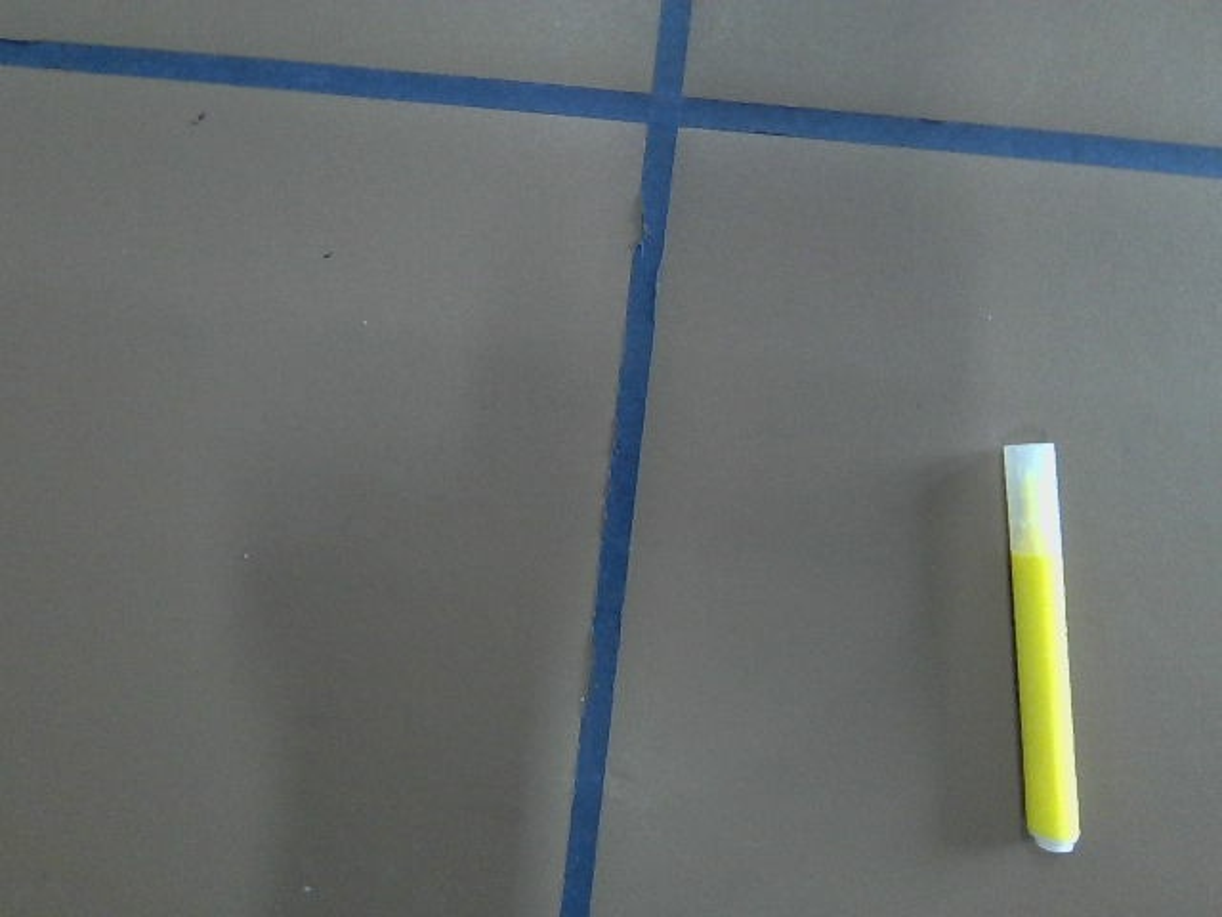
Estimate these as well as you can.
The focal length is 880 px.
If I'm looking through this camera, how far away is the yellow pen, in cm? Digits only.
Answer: 29.1
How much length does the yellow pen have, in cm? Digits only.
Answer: 13.5
